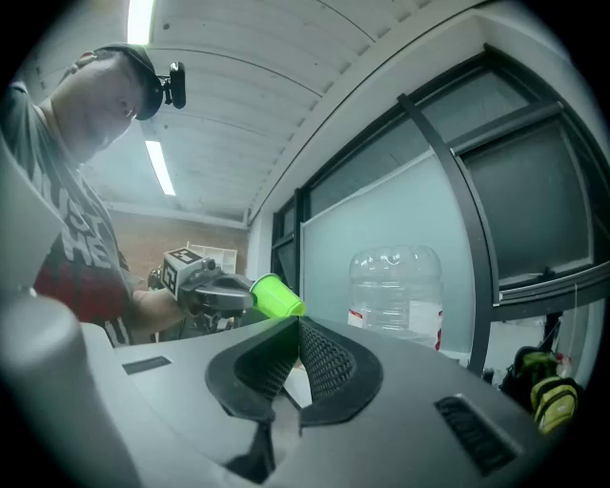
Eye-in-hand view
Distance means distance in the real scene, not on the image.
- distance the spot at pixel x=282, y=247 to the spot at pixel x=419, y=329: 2.20 m
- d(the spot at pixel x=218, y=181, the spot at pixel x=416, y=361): 2.77 m
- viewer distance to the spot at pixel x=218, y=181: 2.09 m
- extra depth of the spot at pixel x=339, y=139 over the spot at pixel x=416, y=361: 1.14 m
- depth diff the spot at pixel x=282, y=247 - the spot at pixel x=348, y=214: 1.11 m
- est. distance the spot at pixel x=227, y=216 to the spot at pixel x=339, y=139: 2.81 m
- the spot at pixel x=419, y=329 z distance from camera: 0.21 m
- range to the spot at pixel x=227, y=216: 3.02 m
